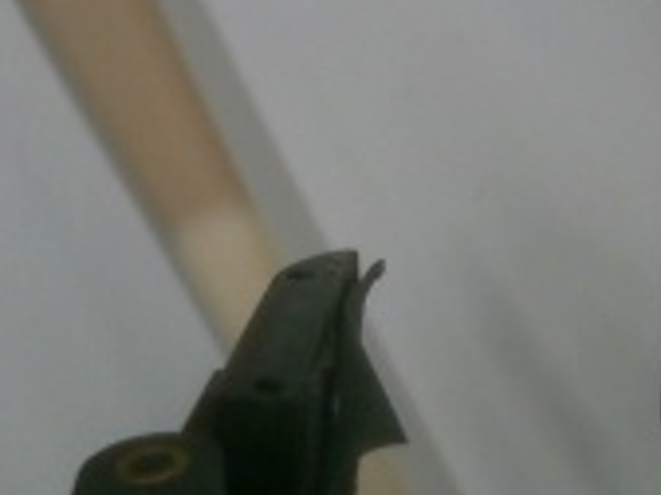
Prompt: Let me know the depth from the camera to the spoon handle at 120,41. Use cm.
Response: It's 18.9 centimetres away.

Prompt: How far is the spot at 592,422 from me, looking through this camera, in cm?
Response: It's 15.6 centimetres away.

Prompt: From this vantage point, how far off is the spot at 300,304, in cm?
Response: Depth: 9.2 centimetres.

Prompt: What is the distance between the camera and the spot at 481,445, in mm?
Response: Depth: 159 millimetres.

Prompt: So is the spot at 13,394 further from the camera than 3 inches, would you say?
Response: Yes

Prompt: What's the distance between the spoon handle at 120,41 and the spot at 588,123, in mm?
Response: My estimate is 100 millimetres.

